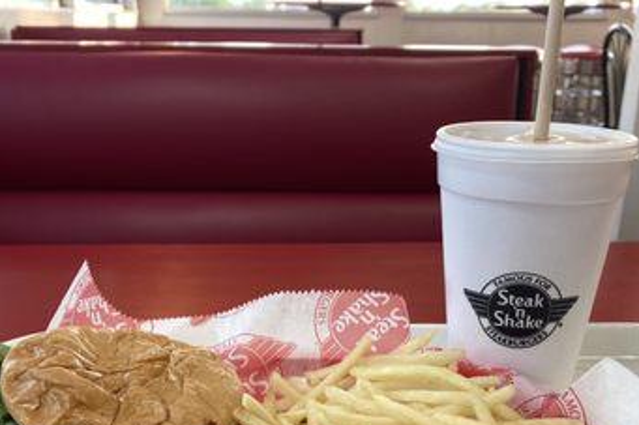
**Question:** Camera distance of the spot at (x=536, y=249)? Measure in m. A rough figure will do. Return JSON.
**Answer:** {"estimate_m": 0.60}

**Question:** Camera distance of the hamburger bun at (x=118, y=395)? Measure in m. A rough figure will do. Return JSON.
**Answer:** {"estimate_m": 0.56}

**Question:** Camera distance of the styrofoam cup at (x=527, y=238)? Measure in m. A rough figure will do. Return JSON.
**Answer:** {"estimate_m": 0.60}

**Question:** Camera distance of the spot at (x=623, y=148)? Measure in m. A rough figure will do. Return JSON.
**Answer:** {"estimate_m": 0.59}

